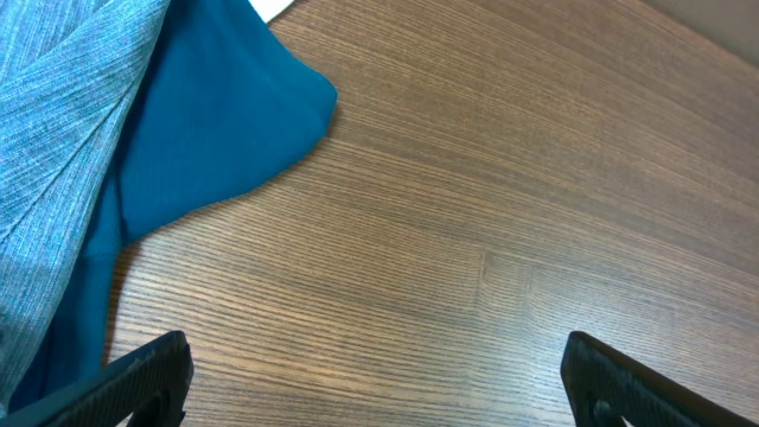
Is the fabric @ (75,43) located on the left relative to the gripper in this image? Answer yes or no.
yes
in gripper frame, up/down to the fabric @ (75,43) in millimetres? Digits only. Positive means down.
-66
Tool tip moves 190 millimeters along its heading. Still short of the dark blue garment @ (230,116) afterwards? Answer yes or no.
no
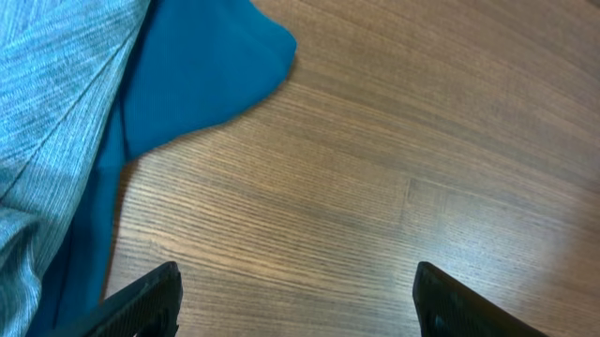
Is the fabric @ (67,37) located on the left relative to the gripper in this image? Answer yes or no.
yes
in gripper frame, up/down to the fabric @ (67,37) in millimetres? Digits only. Count down as positive.
-65
Tool tip moves 200 millimeters along its heading. Still short of the fabric @ (67,37) afterwards? Answer yes or no.
no
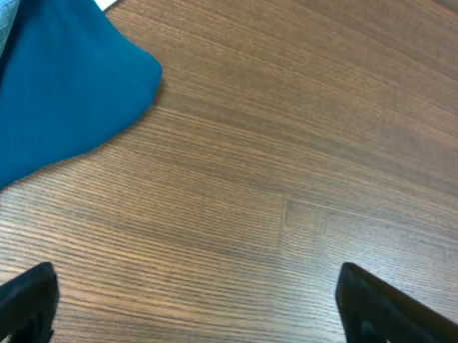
Is the dark blue garment @ (72,90) located on the left relative to the gripper in this image? Answer yes or no.
yes
in gripper frame, up/down to the dark blue garment @ (72,90) in millimetres? Digits only. Count down as positive.
-25
Tool tip moves 50 millimeters along its heading. Still short of the dark blue garment @ (72,90) afterwards? Answer yes or no.
yes
